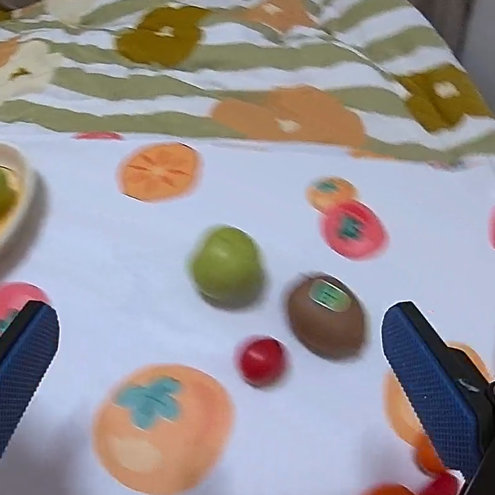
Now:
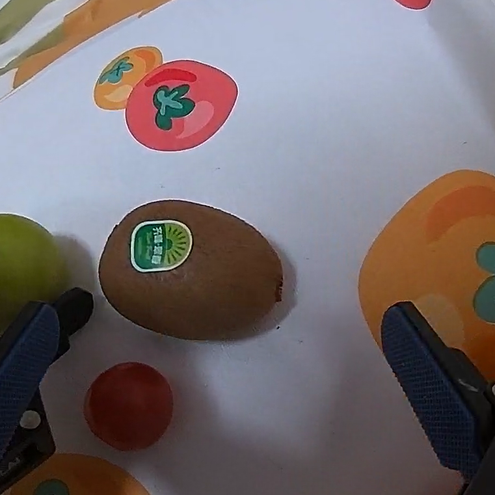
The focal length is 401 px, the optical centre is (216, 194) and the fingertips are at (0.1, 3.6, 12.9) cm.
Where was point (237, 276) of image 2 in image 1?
[354, 329]
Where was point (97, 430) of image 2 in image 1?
[236, 364]
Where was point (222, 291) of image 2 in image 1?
[345, 331]
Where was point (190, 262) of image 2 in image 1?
[342, 313]
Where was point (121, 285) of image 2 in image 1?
[302, 302]
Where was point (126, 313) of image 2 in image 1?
[290, 317]
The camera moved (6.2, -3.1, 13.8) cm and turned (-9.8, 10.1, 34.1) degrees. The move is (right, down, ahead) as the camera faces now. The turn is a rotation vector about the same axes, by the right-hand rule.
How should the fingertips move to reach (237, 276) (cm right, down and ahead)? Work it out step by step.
Match in image 1: (354, 329)
Lens distortion: large, but it has little effect on this depth
Corrected for the turn = (354, 329) rotated by (9.8, -10.1, -34.1) degrees = (308, 183)
Parallax in y = 183 - 276 = -93 px
Pixels from centre = 183 - 194 = -11 px
Depth = (focal length * move down - pixels from centre * move ahead) / parallax = (401 * (-3.1) - (-11) * 13.8) / (-93) = (-1243.1 - (-151.8)) / (-93) = -1091.3 / (-93) = 11.7 cm
Right of the camera = (x - centre x) * depth / focal length = (237 - 216) * 11.7 / 401 = 0.6 cm
Down from the camera = (y - centre y) * depth / focal length = (276 - 194) * 11.7 / 401 = 2.4 cm
From the fingertips = (right, down, depth) - fingertips = (0.6, 2.4, 11.7) - (0.1, 3.6, 12.9) = (0.5, -1.2, -1.2) cm
Between the fingers? maybe
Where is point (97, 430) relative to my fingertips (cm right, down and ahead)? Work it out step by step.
Match in image 1: (236, 364)
Lens distortion: too large to triangulate
Estimated depth ≈ 11.7 cm
Right of the camera ≈ -4.1 cm
Down from the camera ≈ 8.2 cm
From the fingertips = (right, down, depth) - fingertips = (-4.1, 8.2, 11.7) - (0.1, 3.6, 12.9) = (-4.2, 4.6, -1.2) cm
Between the fingers? no
